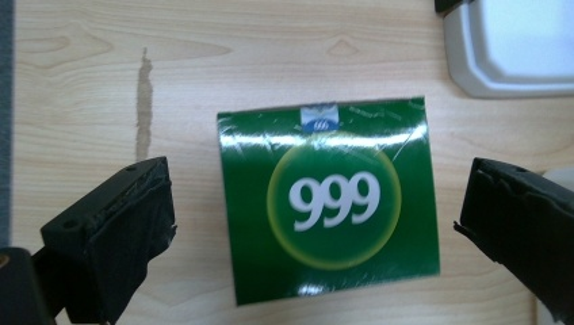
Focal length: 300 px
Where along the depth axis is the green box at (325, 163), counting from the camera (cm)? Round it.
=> 12 cm.
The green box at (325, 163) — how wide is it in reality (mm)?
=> 83 mm.
